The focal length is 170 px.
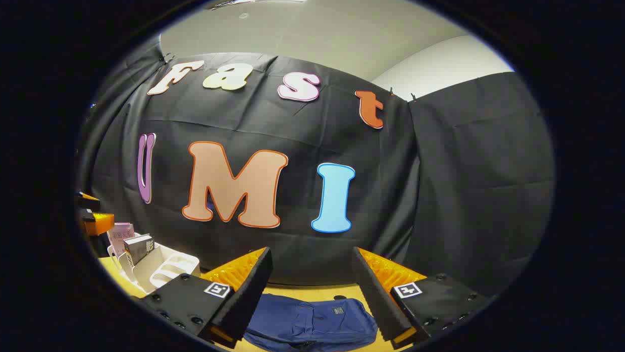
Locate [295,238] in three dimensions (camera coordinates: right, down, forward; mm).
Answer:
(-64, 263, 558)

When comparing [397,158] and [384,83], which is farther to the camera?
[384,83]

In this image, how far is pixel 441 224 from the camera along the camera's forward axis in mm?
611

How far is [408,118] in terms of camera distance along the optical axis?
102.4cm

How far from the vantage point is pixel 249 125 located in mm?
576

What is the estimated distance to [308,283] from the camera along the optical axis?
554 mm

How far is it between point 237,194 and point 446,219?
98.7 cm

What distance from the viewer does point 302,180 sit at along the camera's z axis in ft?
2.015

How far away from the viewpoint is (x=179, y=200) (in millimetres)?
447

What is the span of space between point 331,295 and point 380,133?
38.79 inches

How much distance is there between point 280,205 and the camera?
1.871 ft

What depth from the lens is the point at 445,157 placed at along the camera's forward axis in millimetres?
721

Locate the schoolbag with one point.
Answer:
(310, 321)

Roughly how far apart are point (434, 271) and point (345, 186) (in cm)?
72.1

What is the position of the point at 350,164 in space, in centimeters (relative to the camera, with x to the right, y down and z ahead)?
(17.4, -5.7, 71.3)

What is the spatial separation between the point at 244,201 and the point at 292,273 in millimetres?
378

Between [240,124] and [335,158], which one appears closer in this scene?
[240,124]

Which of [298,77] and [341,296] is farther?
[298,77]
